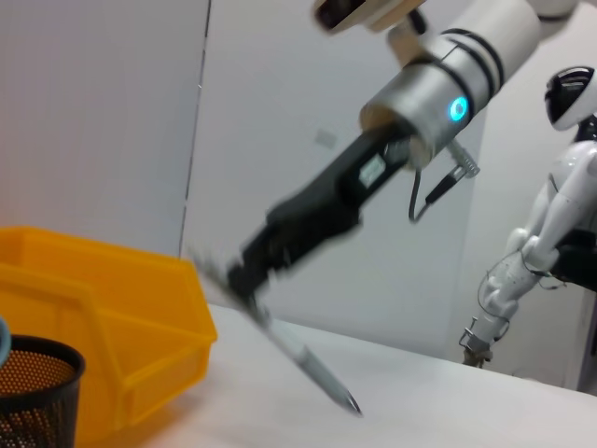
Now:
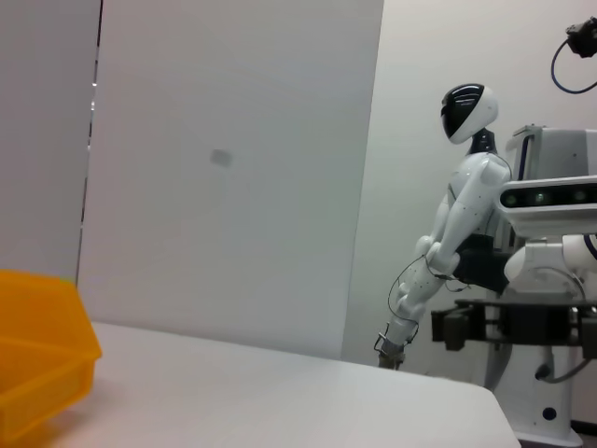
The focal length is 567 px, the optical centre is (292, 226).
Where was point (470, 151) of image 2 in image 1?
[575, 139]
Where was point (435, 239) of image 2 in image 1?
[531, 232]
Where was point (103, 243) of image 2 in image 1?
[205, 224]
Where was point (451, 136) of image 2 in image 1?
[554, 122]
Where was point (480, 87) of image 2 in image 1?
[590, 70]
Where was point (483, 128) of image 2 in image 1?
[591, 115]
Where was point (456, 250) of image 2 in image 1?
[555, 246]
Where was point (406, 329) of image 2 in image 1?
[495, 326]
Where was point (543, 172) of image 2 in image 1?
out of view
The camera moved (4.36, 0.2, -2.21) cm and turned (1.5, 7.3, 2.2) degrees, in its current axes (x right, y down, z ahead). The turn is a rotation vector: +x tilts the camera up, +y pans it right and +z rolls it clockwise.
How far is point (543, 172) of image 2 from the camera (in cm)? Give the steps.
In image 1: out of view, so can't triangulate
Depth ≈ 188.6 cm
